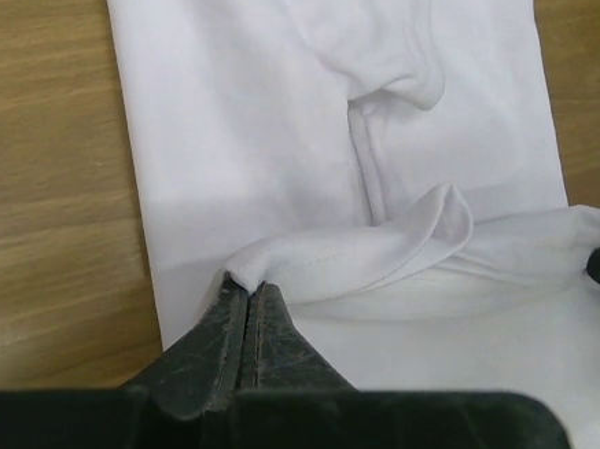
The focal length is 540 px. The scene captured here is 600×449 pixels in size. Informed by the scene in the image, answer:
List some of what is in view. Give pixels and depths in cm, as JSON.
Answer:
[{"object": "white t-shirt", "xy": [245, 102], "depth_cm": 20.6}]

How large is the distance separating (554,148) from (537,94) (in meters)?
0.03

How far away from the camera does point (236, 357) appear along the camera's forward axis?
90 mm

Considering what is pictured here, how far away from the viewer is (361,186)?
0.23 metres

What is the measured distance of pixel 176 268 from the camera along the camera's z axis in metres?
0.19

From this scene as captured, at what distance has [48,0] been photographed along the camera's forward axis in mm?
193

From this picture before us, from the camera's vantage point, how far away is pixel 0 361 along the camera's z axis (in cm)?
17.2

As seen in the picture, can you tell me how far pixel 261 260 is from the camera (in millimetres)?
148

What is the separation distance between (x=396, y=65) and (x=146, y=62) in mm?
100

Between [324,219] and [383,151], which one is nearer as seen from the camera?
[324,219]

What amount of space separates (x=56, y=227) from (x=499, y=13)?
0.790ft

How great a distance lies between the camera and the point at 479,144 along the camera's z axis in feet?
0.87

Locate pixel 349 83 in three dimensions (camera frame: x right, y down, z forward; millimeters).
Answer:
(19, -56, 215)

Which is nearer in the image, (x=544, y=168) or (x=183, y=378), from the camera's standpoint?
(x=183, y=378)

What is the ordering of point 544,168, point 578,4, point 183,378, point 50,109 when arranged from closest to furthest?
1. point 183,378
2. point 50,109
3. point 544,168
4. point 578,4

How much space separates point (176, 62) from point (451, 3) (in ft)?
0.48

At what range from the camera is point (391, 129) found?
241 mm

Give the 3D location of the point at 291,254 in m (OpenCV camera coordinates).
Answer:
(-0.003, 0.009, 0.154)
